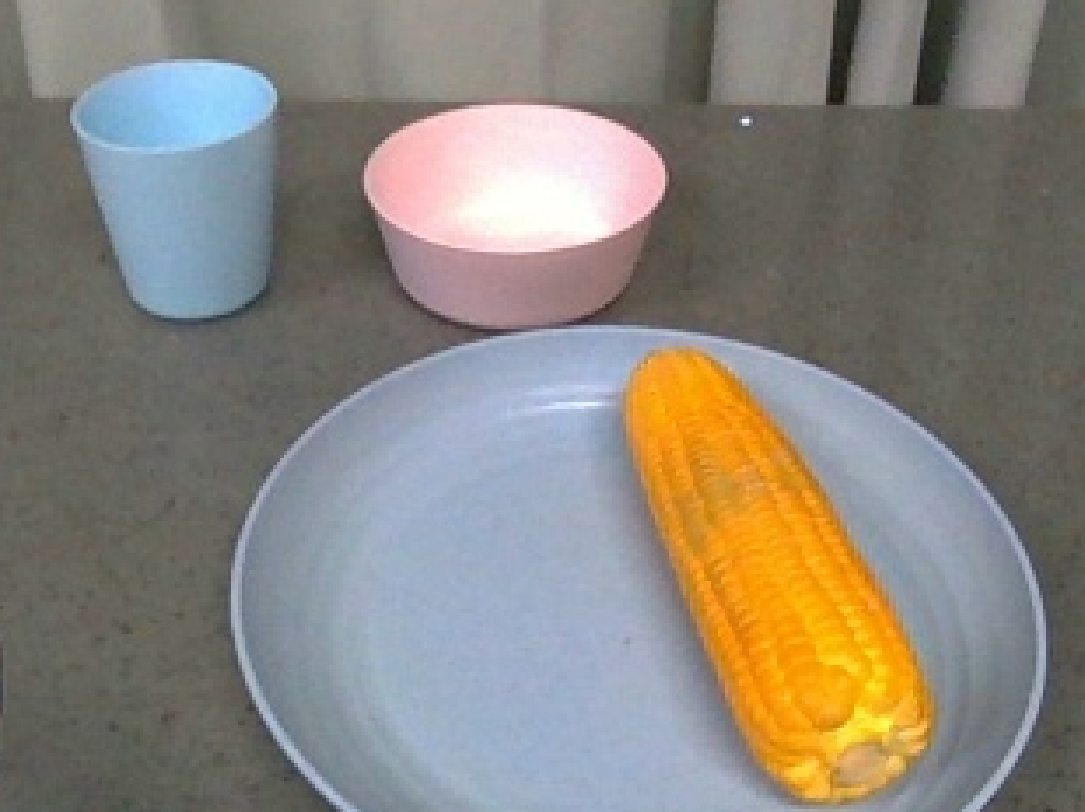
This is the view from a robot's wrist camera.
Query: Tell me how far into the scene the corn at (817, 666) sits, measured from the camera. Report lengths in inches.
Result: The camera is 13.3 in from the corn at (817, 666).
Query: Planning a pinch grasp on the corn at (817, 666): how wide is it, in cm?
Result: Maybe 4.5 cm.
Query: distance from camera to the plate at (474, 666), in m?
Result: Around 0.396 m.
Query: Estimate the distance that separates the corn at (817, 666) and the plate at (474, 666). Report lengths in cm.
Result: I'd say 10.2 cm.
